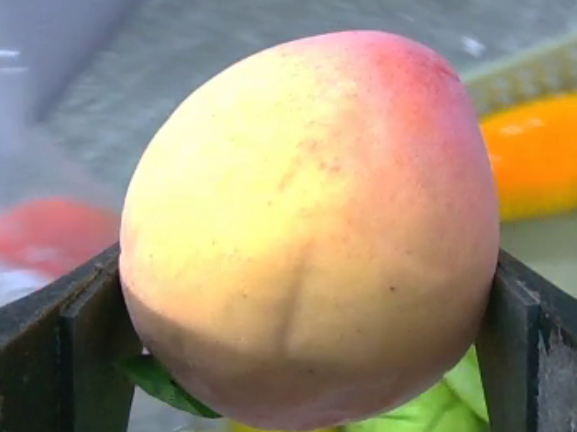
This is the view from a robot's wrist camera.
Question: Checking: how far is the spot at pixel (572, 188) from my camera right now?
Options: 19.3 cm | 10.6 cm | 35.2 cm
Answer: 35.2 cm

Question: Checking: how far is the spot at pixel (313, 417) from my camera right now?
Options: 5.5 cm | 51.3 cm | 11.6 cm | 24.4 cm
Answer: 11.6 cm

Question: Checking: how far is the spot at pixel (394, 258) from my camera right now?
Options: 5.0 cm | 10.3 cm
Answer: 10.3 cm

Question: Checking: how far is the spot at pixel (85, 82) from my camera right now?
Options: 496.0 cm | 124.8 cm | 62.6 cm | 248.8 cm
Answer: 62.6 cm

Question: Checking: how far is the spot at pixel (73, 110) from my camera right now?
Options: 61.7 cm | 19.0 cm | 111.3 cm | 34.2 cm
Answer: 61.7 cm

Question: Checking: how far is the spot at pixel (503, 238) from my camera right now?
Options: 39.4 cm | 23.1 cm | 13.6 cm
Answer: 39.4 cm

